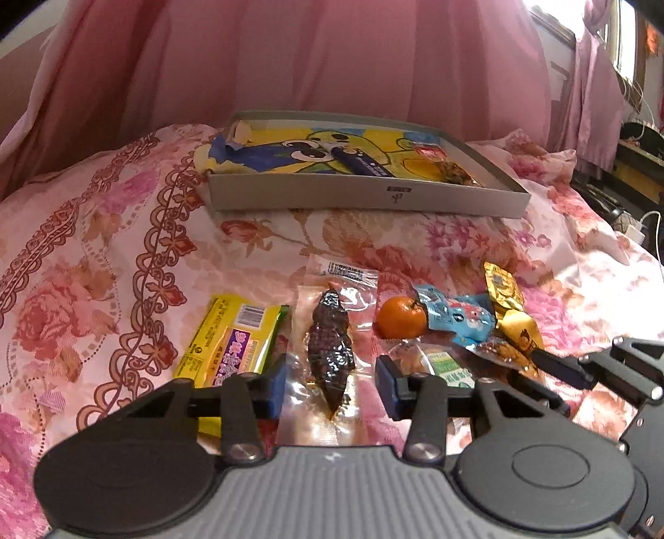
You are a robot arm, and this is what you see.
Q: Which is the far one, the grey tray-like box near column 366, row 195 or the blue packet near column 457, row 319?
A: I think the grey tray-like box.
Q: Which is the far one, the yellow bar near column 233, row 340 or the red-topped packet near column 445, row 166?
A: I think the red-topped packet.
Q: Which is the far one, the gold-foil snack near column 508, row 307 or the dark dried snack near column 329, row 353?
A: I think the gold-foil snack.
Q: Which is the far one, the surface at column 232, row 136 or the pink curtain near column 290, row 62?
A: I think the pink curtain near column 290, row 62.
